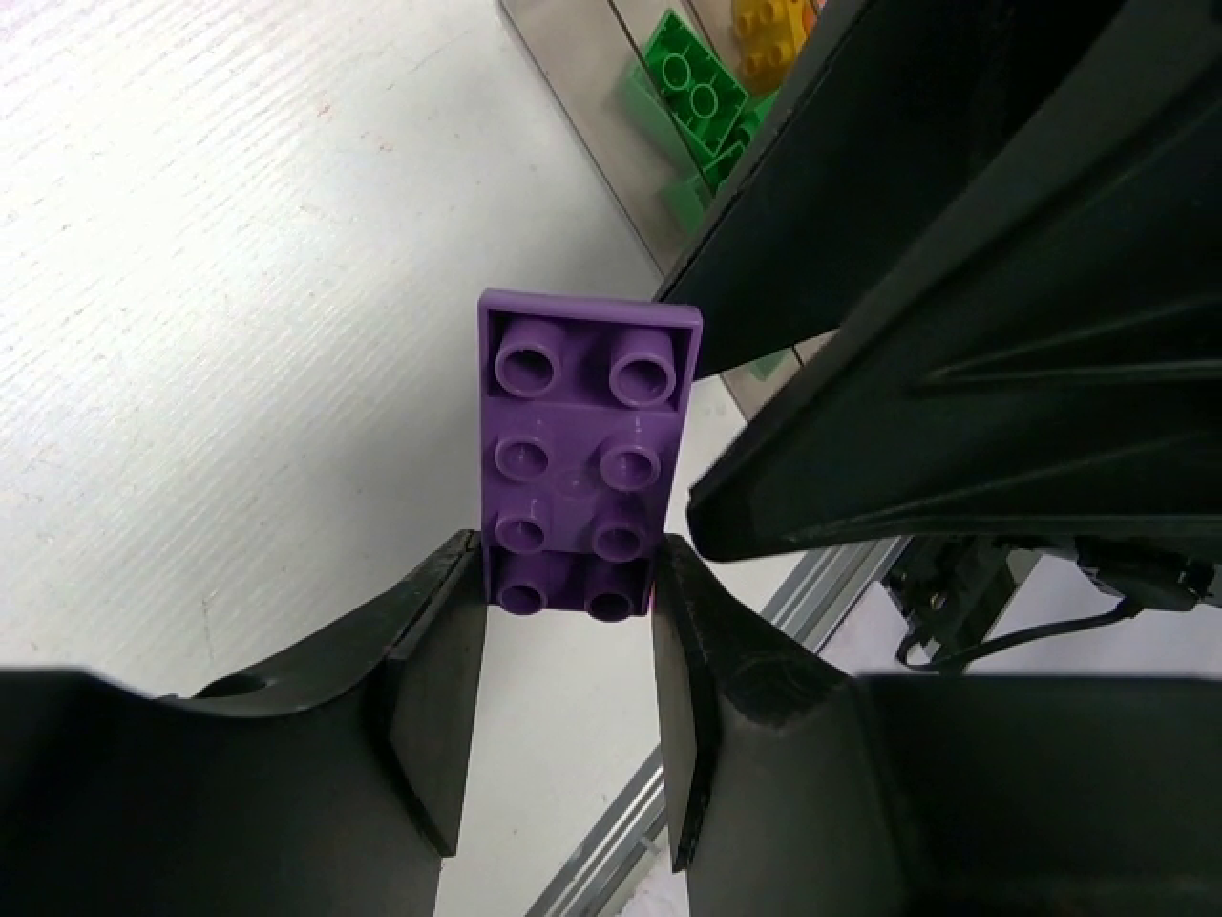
Can you estimate how wide the green lego located at 701,94 actually is? [inches]
Answer:
1.8 inches, roughly.
Any idea how wide the purple brick is? [inches]
Answer:
1.2 inches wide.
Estimate, in the real 3D scene, the distance from the green lego located at 701,94 to the purple brick located at 583,377. [inches]
Answer:
Around 9.1 inches, point to point.
